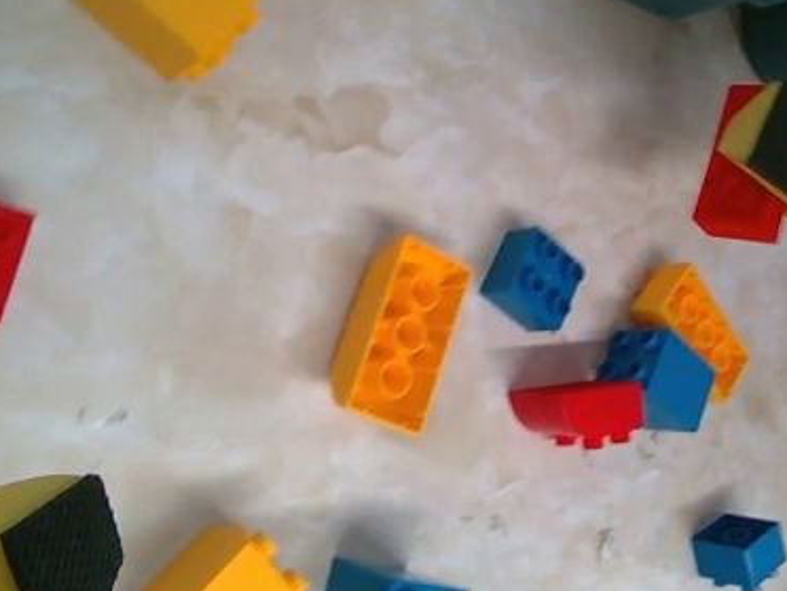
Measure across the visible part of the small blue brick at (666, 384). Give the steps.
True size ≈ 5.4 cm
Endpoints: (615, 333), (701, 419)
Apparent size = √((701 − 615)² + (419 − 333)²) = 122 px
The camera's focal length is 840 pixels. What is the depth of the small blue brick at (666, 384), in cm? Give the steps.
Distance from the camera = focal length × true size / apparent size = 840 × 5.4 / 122 = 37.2 cm
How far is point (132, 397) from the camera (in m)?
0.249
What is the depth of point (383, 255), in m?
0.298
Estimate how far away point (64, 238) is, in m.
0.243
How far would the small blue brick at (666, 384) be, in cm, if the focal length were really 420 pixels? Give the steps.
Distance from the camera = focal length × true size / apparent size = 420 × 5.4 / 122 = 18.6 cm
